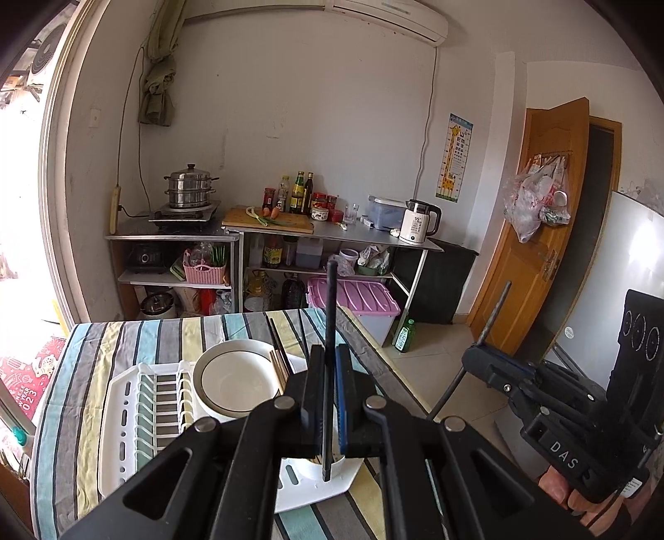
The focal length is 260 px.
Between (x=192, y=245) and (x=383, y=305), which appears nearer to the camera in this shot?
(x=192, y=245)

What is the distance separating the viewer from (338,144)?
4.644 ft

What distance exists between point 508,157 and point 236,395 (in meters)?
2.161

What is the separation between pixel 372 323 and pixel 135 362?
125.4 centimetres

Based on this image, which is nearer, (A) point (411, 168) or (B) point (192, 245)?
(B) point (192, 245)

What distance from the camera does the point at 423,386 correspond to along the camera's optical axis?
1.379m

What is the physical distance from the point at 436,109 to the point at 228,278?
177.0cm

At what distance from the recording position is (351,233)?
1330 mm

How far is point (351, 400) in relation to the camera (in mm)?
80

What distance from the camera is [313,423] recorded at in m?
0.072

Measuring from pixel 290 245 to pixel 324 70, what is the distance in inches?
45.77

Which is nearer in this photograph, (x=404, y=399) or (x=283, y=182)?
(x=404, y=399)

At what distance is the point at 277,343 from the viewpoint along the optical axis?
0.524 metres

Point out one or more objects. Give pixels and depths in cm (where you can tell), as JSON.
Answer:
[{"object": "white dish rack", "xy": [129, 411], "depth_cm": 28.0}, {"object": "kettle", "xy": [419, 220], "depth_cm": 127.7}, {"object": "striped cloth", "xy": [125, 337], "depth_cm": 42.0}, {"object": "white utensil cup", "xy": [337, 467], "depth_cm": 26.5}, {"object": "white bowl", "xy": [237, 382], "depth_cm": 35.4}, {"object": "black chopstick", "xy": [330, 308]}]

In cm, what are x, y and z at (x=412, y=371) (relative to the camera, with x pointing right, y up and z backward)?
(53.6, -54.0, -149.4)

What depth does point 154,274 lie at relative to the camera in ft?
3.776

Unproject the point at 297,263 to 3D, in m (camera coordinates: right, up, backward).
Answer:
(-0.191, 0.135, -1.584)

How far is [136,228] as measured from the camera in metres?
1.015
